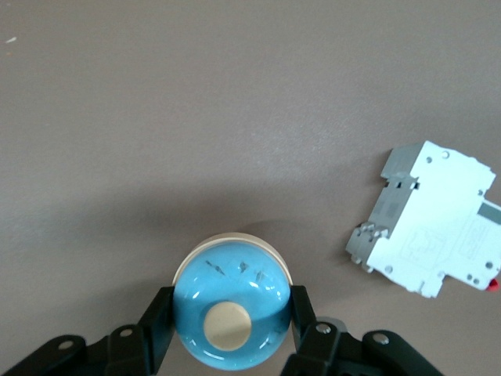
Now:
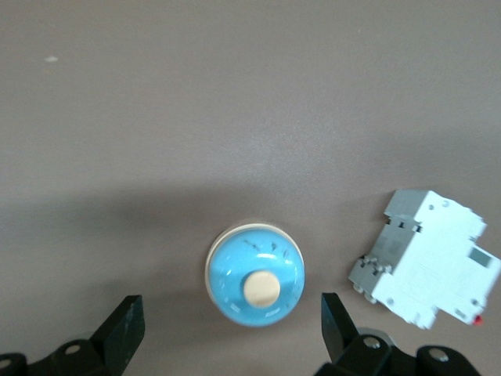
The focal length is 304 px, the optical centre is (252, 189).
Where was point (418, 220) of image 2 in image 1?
[415, 176]
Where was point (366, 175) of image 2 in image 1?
[357, 135]
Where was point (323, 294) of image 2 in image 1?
on the gripper
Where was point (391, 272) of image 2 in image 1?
[388, 237]
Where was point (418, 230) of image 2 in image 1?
[416, 187]
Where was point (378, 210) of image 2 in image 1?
[374, 172]
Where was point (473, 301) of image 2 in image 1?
[487, 264]
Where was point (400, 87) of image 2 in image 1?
[388, 33]
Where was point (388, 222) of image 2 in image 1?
[386, 184]
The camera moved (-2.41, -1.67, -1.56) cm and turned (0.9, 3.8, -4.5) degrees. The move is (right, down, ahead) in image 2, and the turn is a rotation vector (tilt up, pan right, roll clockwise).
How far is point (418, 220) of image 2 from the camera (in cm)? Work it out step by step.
Same point in image 1: (415, 176)
Lens distortion: small
Corrected for the turn = (415, 176) rotated by (-0.9, -3.8, 4.5) degrees = (390, 193)
Shift in x = 390 − 418 = -28 px
Pixels from centre = 390 − 252 = 138 px
Depth = (focal length × move right − pixels from centre × move ahead) / shift = (304 × (-2.41) − 138 × (-1.56)) / (-28) = (-732.64 − (-215.28)) / (-28) = -517.36 / (-28) = 18.5 cm
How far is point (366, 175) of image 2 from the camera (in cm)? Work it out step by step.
Same point in image 1: (357, 135)
Lens distortion: small
Corrected for the turn = (357, 135) rotated by (-0.9, -3.8, 4.5) degrees = (338, 148)
Shift in x = 338 − 366 = -28 px
Pixels from centre = 338 − 252 = 86 px
Depth = (focal length × move right − pixels from centre × move ahead) / shift = (304 × (-2.41) − 86 × (-1.56)) / (-28) = (-732.64 − (-134.16)) / (-28) = -598.48 / (-28) = 21.4 cm
